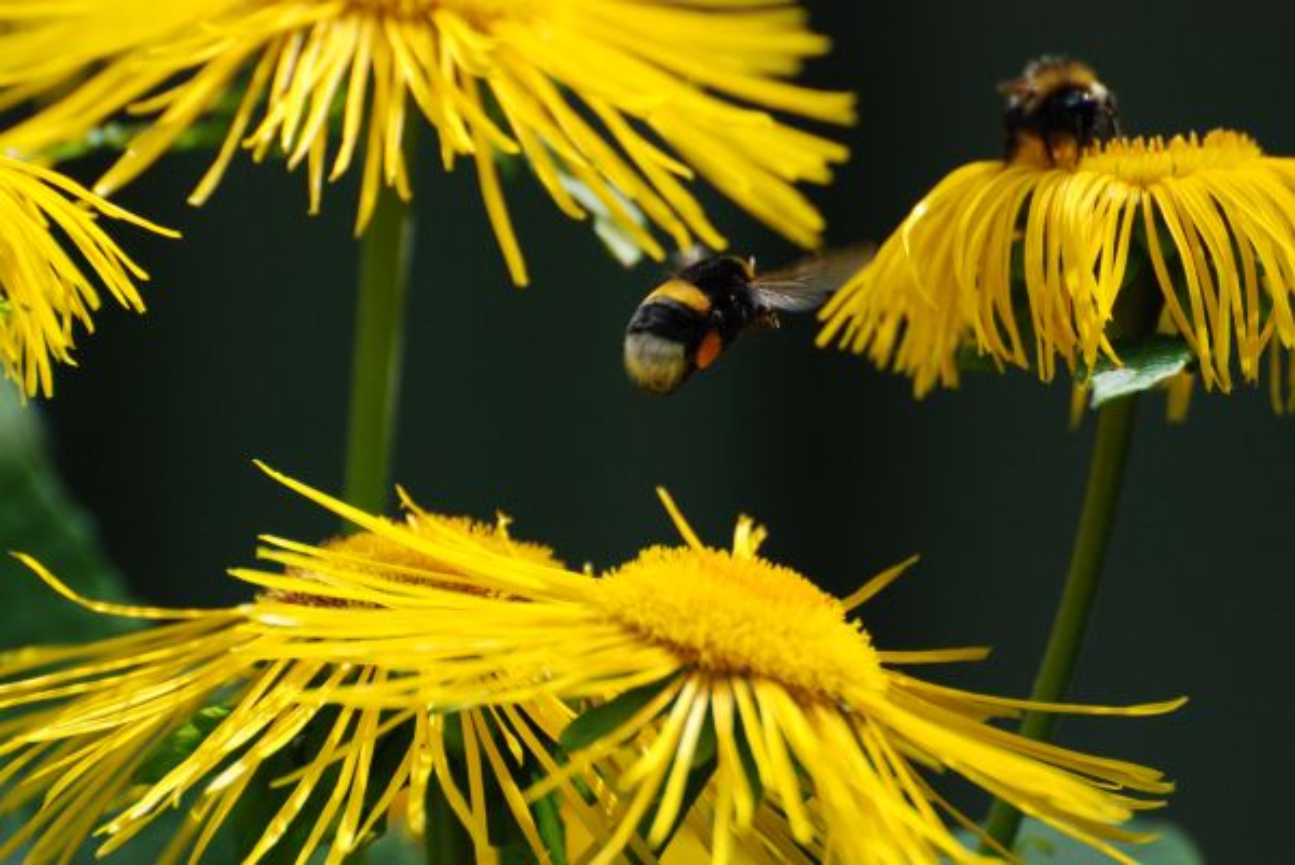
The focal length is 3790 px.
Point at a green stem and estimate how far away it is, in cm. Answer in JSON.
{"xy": [1073, 589], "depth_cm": 42.4}
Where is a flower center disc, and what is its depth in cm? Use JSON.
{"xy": [741, 620], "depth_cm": 38.9}
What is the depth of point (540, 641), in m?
0.39
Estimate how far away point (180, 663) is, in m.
0.41
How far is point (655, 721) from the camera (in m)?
0.38
